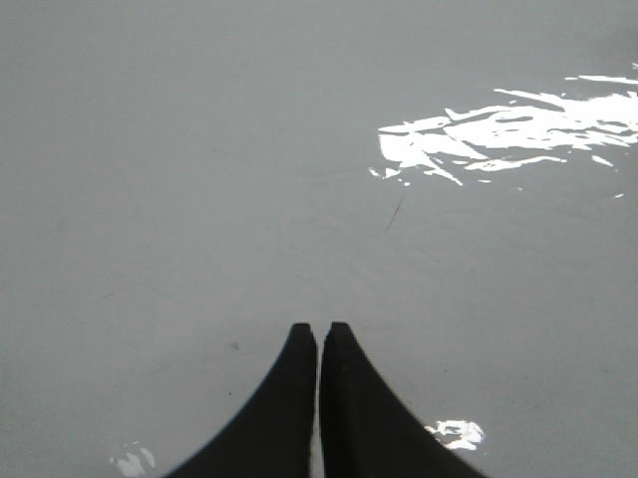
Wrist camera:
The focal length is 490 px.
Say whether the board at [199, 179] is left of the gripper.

Yes.

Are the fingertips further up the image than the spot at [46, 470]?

Yes.

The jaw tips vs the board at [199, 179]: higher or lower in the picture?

In the picture, the jaw tips appear lower than the board at [199, 179].

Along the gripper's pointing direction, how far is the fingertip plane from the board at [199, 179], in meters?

Close to 0.123 meters.

